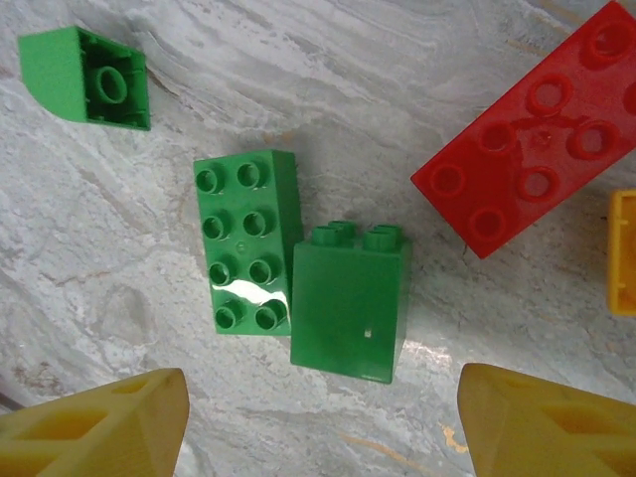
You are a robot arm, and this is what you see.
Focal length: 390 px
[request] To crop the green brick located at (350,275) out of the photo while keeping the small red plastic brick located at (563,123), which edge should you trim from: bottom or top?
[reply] bottom
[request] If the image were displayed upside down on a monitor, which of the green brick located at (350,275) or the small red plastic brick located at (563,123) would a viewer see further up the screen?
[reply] the green brick
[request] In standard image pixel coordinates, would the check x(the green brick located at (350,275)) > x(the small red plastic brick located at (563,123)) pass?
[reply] no
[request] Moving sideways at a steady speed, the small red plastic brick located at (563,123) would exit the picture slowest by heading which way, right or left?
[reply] left
